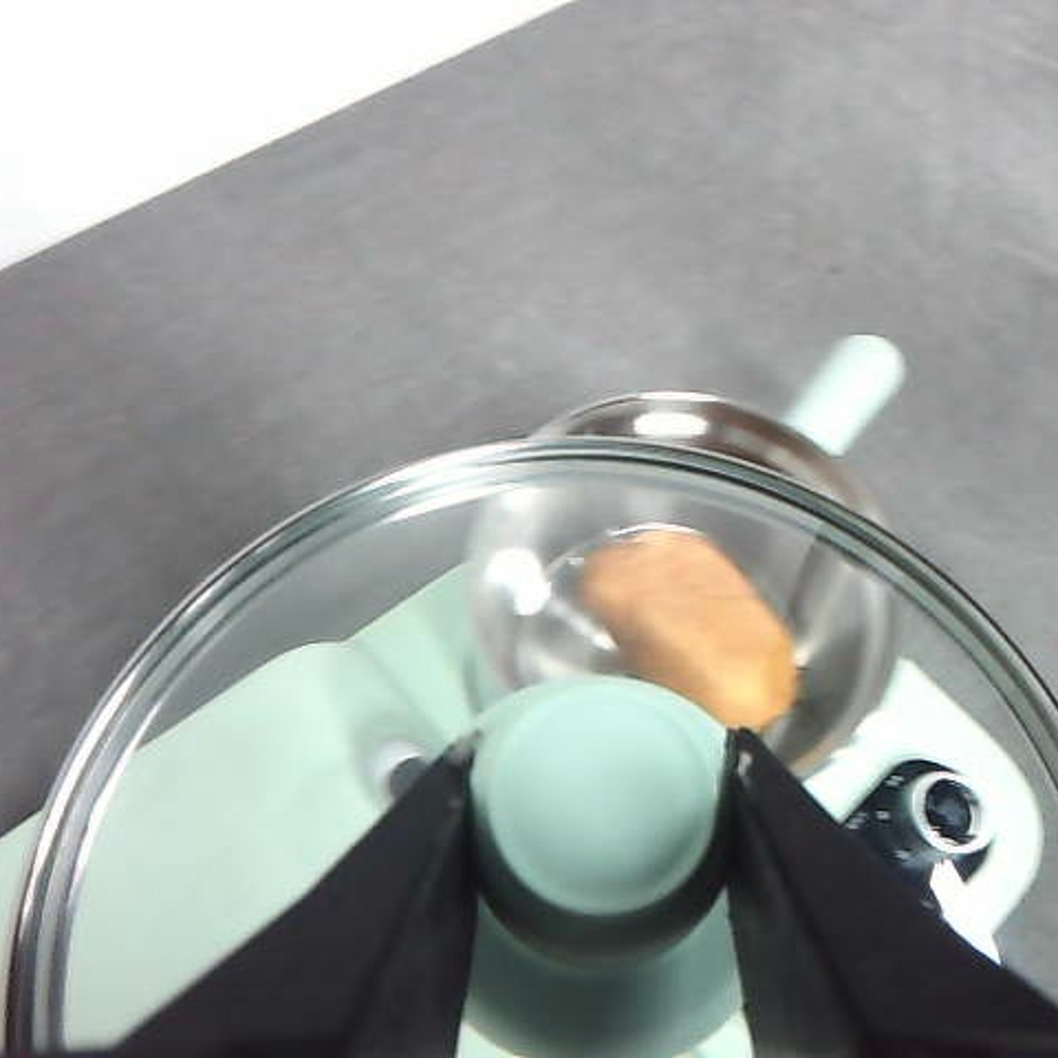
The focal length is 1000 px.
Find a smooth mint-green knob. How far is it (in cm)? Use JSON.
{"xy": [596, 772], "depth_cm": 10.7}
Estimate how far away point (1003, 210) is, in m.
0.654
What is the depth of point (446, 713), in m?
0.388
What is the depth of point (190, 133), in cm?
57.2
